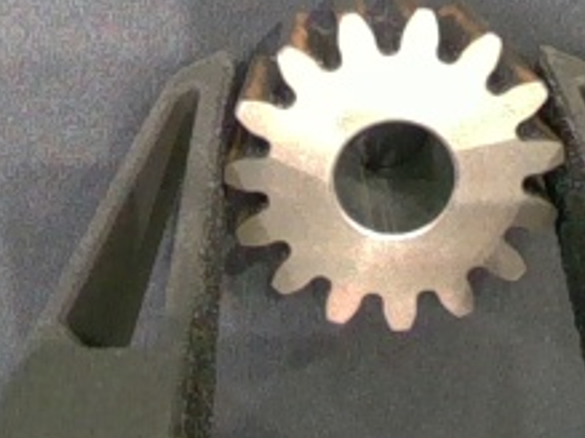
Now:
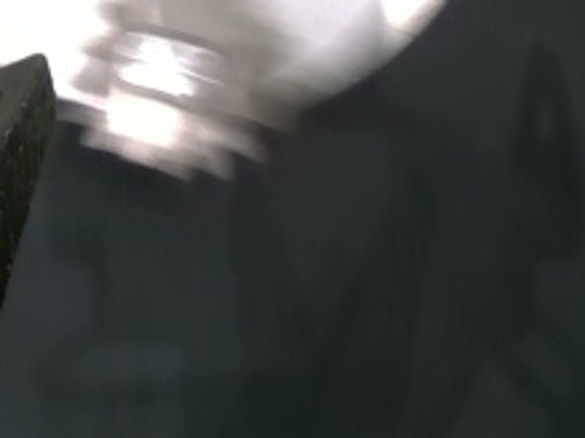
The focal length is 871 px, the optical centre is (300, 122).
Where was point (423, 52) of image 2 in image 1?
out of view
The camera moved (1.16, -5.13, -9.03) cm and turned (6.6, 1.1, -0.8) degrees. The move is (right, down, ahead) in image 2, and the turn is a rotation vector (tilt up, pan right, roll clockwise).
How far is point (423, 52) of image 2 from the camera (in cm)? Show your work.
In image 1: out of view, so can't triangulate
Estimated depth ≈ 20.2 cm
